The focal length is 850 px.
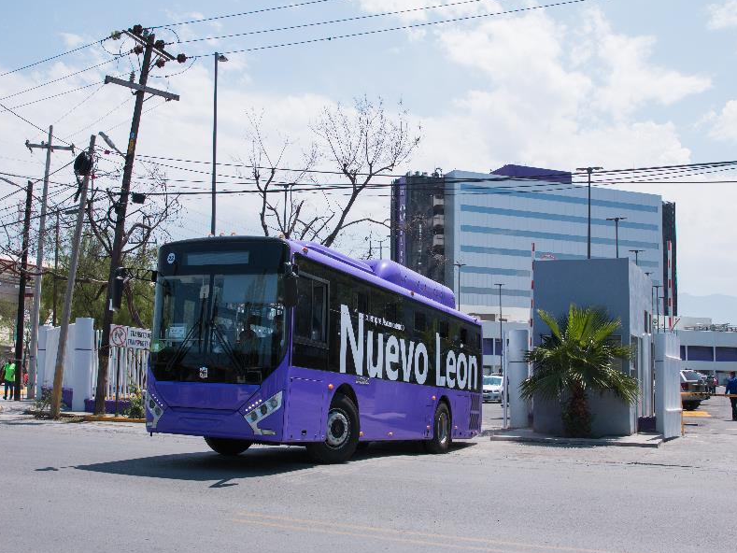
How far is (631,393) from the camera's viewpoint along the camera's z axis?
19.6 m

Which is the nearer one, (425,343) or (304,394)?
(304,394)

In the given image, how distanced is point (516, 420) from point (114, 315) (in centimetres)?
2406

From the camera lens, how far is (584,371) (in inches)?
767

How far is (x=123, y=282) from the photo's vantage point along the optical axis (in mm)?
12580

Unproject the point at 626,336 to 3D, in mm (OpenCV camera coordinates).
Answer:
(6234, 1457, 20542)

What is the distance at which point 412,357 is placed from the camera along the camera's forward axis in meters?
15.7

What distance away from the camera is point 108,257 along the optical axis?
124ft

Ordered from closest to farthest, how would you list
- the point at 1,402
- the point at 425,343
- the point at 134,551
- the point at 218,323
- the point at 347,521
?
the point at 134,551 < the point at 347,521 < the point at 218,323 < the point at 425,343 < the point at 1,402

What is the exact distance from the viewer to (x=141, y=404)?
25.6m

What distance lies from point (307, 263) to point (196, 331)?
6.03 feet

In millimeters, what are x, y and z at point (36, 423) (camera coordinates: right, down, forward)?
(-9134, 4053, 23376)

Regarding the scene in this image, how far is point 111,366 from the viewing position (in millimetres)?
28283

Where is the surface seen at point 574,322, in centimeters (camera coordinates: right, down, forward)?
(486, 109, 2001)

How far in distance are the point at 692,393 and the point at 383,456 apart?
2117 cm

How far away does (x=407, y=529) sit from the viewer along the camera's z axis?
7911mm

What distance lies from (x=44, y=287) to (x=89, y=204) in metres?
17.0

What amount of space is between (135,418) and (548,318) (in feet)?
41.2

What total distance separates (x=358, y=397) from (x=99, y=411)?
14.7 m

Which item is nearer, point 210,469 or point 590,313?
point 210,469

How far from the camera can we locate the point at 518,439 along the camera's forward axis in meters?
20.1

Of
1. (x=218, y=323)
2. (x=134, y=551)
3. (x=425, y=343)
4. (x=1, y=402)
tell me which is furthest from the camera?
(x=1, y=402)

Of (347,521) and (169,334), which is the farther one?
(169,334)
